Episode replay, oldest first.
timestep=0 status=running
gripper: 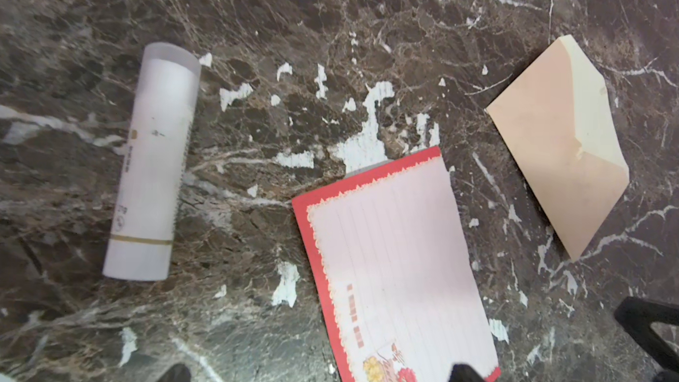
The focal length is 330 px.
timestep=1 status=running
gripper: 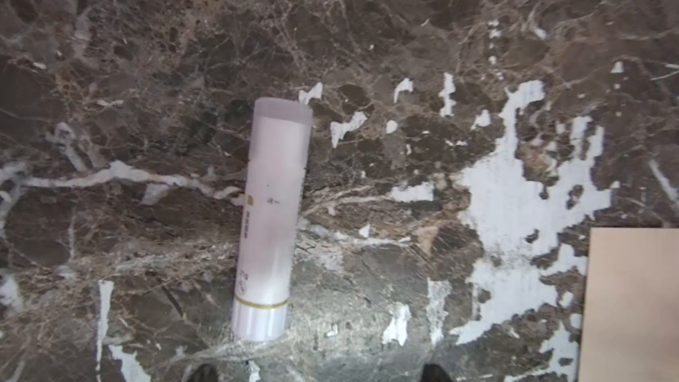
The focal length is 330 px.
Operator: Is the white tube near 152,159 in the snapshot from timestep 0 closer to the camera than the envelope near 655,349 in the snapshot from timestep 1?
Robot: yes
